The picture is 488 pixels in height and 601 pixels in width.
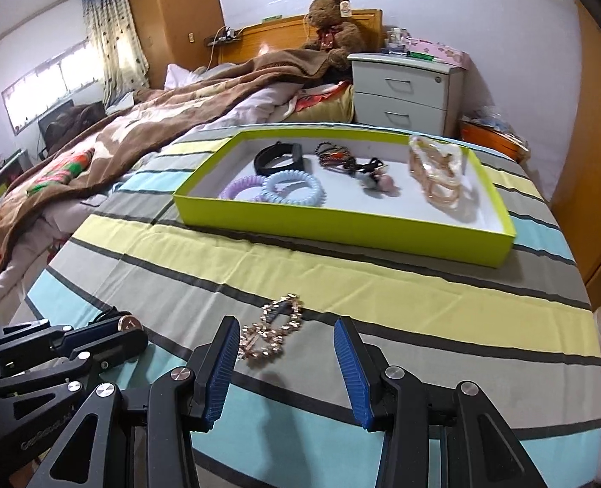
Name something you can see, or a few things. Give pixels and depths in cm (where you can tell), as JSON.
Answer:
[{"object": "gold hair clip", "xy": [271, 327], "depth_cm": 14.8}, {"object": "black band", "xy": [280, 157]}, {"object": "lime green tray", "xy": [329, 224], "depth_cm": 17.7}]

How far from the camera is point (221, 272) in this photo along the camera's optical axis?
0.182 meters

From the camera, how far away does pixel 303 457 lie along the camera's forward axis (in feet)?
0.307

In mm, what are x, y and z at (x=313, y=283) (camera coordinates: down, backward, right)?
(25, -169, 9)

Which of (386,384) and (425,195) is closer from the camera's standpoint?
(386,384)

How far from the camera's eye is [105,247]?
22.0 cm

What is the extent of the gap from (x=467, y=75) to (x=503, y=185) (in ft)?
3.651

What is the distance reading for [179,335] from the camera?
0.482 ft

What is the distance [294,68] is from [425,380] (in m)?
1.124

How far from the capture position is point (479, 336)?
0.126 meters

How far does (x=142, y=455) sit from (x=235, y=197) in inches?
8.95

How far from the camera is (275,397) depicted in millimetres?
118

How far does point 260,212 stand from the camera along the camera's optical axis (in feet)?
0.613

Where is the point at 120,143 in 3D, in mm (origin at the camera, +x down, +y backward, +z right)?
(-372, -716, -632)

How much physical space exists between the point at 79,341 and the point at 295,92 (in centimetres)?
101.8

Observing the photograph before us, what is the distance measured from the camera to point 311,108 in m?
0.874

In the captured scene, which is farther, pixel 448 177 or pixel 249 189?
pixel 249 189

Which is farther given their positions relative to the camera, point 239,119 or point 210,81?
point 210,81
